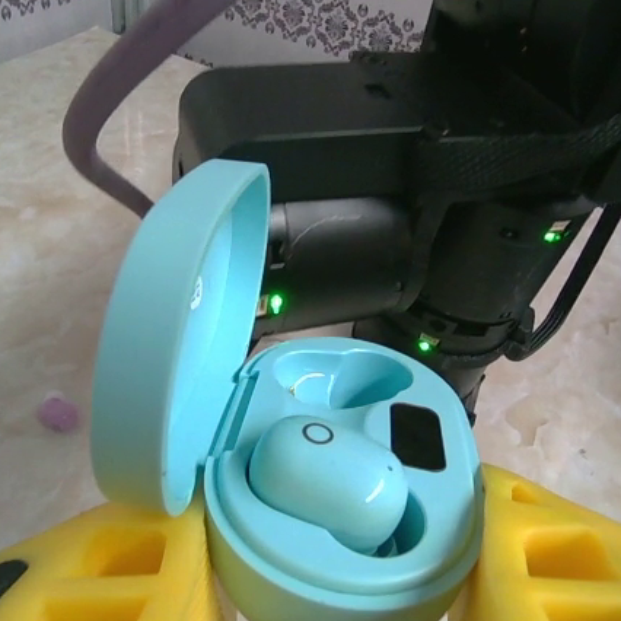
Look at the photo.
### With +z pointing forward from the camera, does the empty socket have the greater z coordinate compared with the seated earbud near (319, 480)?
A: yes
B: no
A

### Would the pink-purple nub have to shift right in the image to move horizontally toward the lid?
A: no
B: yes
B

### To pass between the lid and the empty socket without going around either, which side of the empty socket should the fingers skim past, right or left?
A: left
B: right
A

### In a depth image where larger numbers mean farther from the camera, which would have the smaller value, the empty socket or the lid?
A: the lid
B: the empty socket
A

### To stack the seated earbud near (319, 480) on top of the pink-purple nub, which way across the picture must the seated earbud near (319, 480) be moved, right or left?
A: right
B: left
B

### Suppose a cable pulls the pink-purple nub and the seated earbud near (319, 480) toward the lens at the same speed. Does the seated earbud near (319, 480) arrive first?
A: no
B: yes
B

